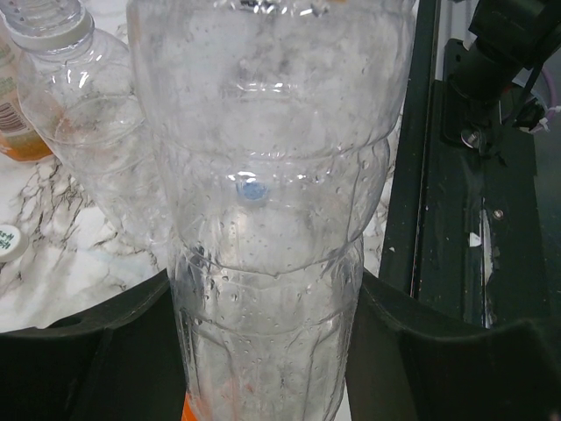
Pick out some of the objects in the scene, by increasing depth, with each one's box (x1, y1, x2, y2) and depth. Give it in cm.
- white bottle cap: [4, 8, 95, 51], 14.3 cm
- white bottle cap: [0, 225, 28, 263], 27.6 cm
- bottle with orange liquid: [0, 24, 52, 162], 29.4 cm

